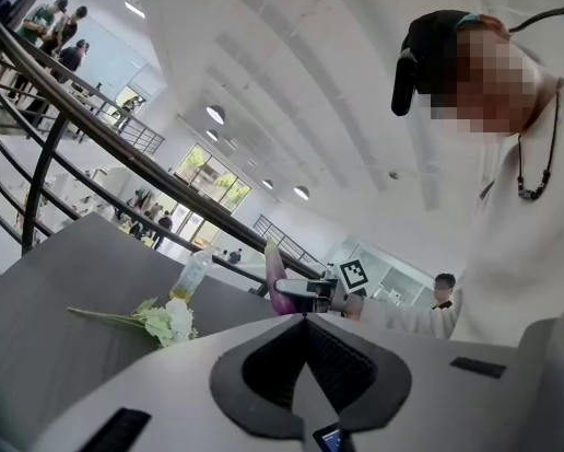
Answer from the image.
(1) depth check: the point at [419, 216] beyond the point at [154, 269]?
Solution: Yes.
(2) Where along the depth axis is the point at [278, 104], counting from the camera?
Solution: ~3.50 meters.
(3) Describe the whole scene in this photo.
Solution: A tilted view shows a dark table beside a curved metal railing, with a flower, a clear bottle and an eggplant held by a gripper. A person in a light top with a blurred face and dark headwear stands on the right. Behind the railing is a bright, white hall with hanging lamps, large windows and several people in the background.
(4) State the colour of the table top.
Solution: The table top is dark grey.
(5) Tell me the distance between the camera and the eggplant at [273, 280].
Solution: ~0.32 meters.
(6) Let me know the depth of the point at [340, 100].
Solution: ~2.68 meters.
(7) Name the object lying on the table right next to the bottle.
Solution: A flower with a long green stem is lying next to the bottle.
